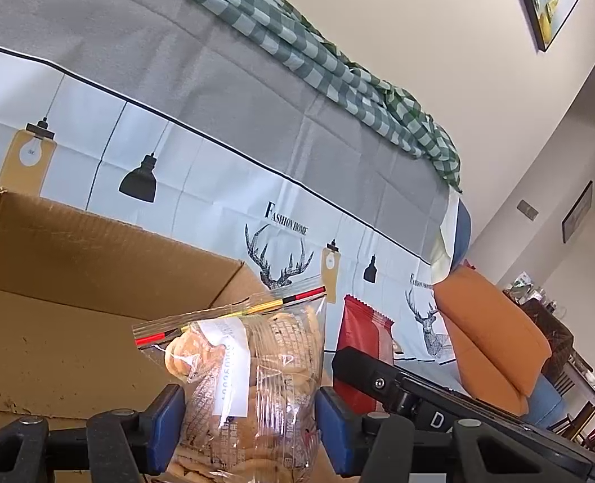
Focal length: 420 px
Could you check which is nearer to the camera, the cardboard box at pixel (50,324) or the spot at (192,127)?
the cardboard box at pixel (50,324)
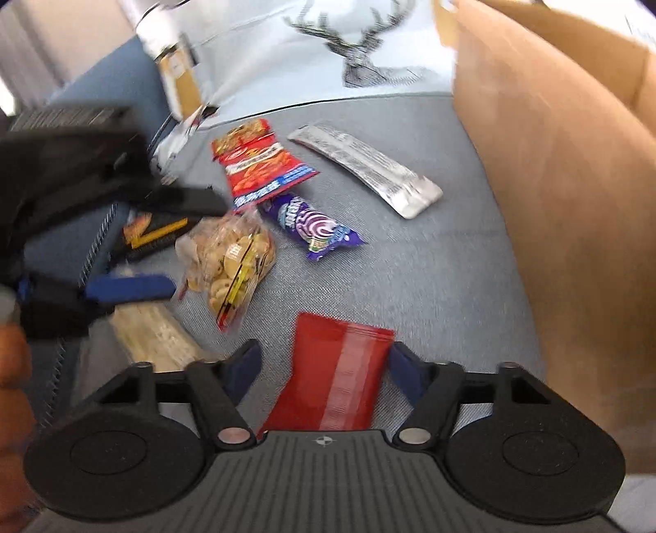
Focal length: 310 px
Could you check which is nearer to the camera, the spot at (520,58) or the spot at (472,78)?
the spot at (520,58)
